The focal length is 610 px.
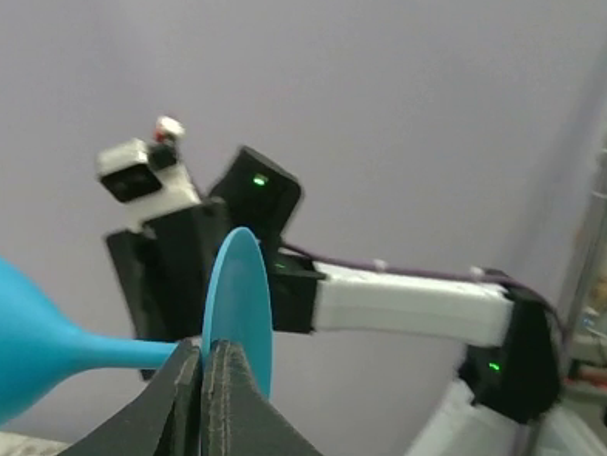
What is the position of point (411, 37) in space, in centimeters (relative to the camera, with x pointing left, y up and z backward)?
(-13.6, 24.2, -81.8)

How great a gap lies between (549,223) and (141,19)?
62.1 centimetres

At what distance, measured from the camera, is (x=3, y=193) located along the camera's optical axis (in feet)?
2.830

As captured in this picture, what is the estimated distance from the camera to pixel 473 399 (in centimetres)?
59.7

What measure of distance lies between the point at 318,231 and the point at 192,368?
30.06 inches

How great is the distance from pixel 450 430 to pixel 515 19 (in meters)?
0.520

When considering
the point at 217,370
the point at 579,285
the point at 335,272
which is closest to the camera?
the point at 217,370

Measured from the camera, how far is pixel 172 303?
46.9 centimetres

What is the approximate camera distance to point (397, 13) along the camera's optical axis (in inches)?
31.94

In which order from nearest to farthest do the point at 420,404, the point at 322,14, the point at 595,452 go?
the point at 322,14 < the point at 420,404 < the point at 595,452

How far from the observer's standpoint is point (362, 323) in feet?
1.856

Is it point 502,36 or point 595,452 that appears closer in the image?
point 502,36

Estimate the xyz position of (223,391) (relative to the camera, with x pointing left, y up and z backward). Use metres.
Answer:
(0.014, -0.029, -0.103)

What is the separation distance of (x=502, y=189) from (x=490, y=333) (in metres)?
0.339

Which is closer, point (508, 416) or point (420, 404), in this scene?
point (508, 416)

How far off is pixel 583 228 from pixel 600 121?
0.141 metres

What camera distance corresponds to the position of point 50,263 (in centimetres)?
89.0

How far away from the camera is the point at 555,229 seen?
0.884m

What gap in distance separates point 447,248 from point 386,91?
0.235 m

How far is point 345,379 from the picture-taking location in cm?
94.1

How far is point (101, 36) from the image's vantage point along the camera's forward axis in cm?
81.1

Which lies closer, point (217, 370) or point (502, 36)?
point (217, 370)

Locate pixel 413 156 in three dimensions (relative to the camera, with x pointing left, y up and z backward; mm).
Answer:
(-147, 95, -855)
